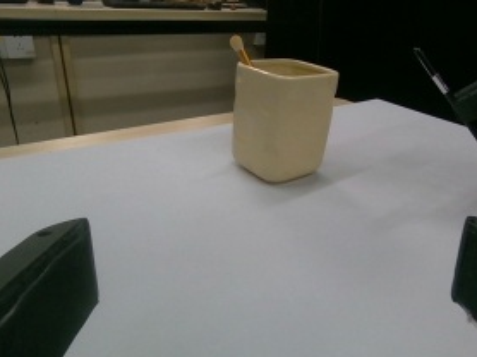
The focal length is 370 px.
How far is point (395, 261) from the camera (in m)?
0.291
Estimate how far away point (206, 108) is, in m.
1.842
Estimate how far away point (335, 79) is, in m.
0.362
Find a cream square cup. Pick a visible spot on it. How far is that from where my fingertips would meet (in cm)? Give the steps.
Where the fingertips would meet: pixel (269, 231), depth ≈ 11.4 cm
Cream square cup: pixel (285, 88), depth ≈ 33.4 cm
Forward = object depth − fingertip depth = 33.4 − 11.4 = 22.0 cm
Right of the fingertips ≈ 3.4 cm
Down from the fingertips ≈ -11.4 cm
Total distance = √(forward² + right² + down²) = √(22.0² + 3.4² + (-11.4)²) = 25.0 cm
